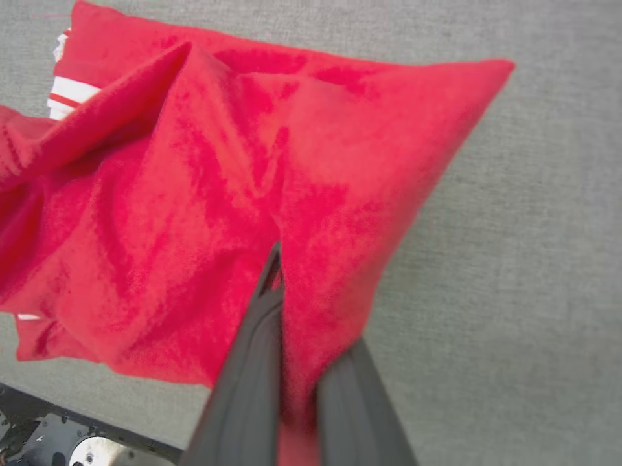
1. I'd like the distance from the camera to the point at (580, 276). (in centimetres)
~13.7 cm
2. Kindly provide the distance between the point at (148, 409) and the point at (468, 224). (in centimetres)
~18.6 cm
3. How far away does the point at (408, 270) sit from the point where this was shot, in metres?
~0.145 m
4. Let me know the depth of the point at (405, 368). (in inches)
~5.7 in
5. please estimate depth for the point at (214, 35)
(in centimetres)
~15.1 cm
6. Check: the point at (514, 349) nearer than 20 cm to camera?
Yes
